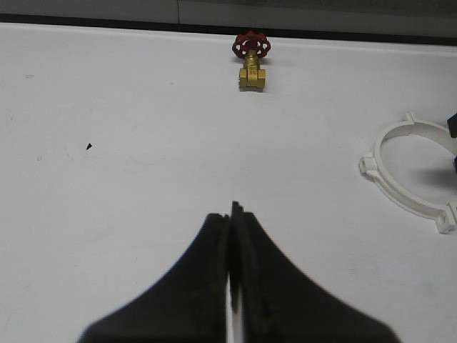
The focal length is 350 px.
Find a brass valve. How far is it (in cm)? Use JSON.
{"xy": [251, 46], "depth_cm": 48.1}
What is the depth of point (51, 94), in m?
0.441
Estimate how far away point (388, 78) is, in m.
0.501
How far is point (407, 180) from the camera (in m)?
0.395
